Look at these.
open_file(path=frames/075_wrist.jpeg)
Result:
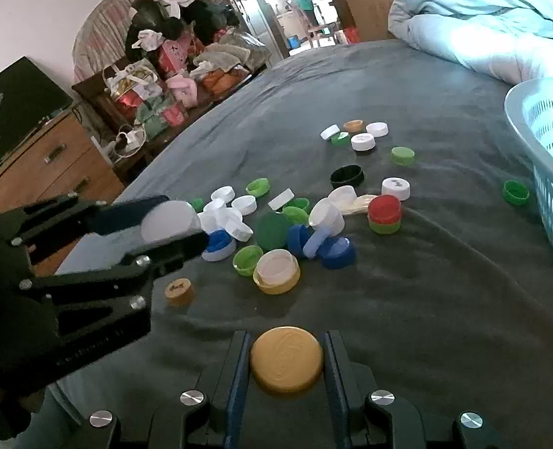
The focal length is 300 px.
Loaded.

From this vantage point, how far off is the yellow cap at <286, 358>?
10.5 centimeters

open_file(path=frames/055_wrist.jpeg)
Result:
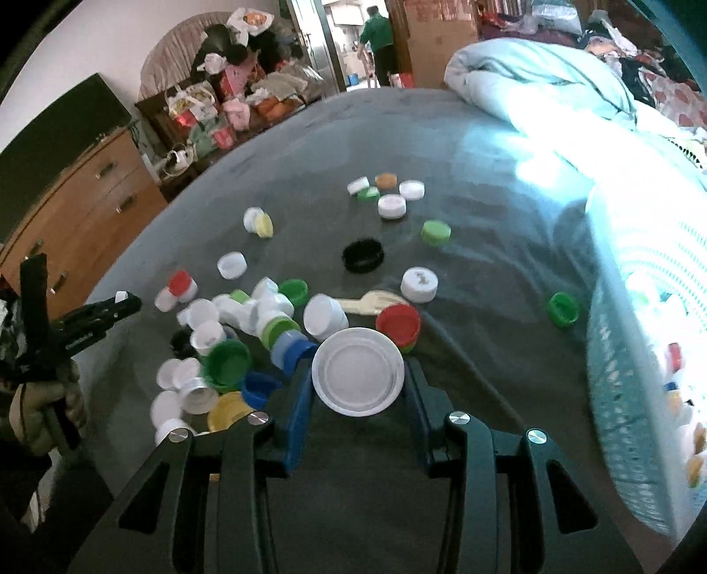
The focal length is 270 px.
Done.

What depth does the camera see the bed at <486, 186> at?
32.4 centimeters

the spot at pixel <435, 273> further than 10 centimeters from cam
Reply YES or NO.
YES

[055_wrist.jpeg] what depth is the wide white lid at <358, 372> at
11.0 centimeters

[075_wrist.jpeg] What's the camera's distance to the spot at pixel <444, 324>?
17.9 centimeters

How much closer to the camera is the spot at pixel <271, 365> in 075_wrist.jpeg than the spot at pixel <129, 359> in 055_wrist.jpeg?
12.9 centimeters

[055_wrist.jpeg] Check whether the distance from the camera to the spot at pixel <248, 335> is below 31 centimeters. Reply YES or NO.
YES

